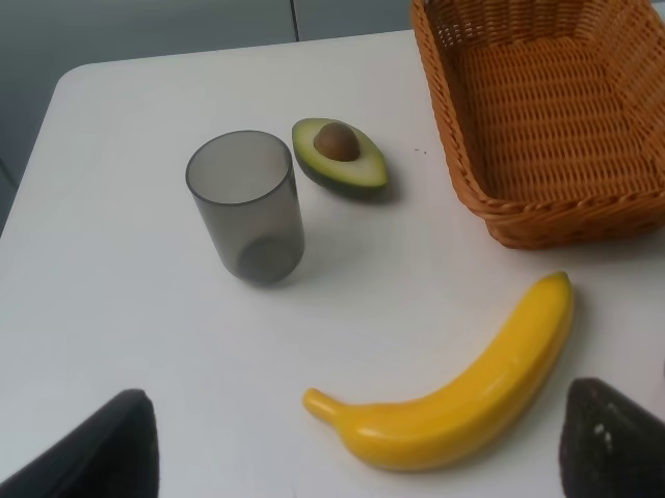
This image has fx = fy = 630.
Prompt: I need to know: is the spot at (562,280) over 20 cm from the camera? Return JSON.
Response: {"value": true}

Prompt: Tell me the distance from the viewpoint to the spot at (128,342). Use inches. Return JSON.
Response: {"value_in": 17.7}

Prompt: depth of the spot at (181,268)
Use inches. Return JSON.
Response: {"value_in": 19.2}

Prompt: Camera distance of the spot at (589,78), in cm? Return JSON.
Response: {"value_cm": 56.7}

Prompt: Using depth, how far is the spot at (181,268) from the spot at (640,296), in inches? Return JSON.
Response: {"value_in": 13.1}

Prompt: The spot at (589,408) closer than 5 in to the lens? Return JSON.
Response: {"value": true}

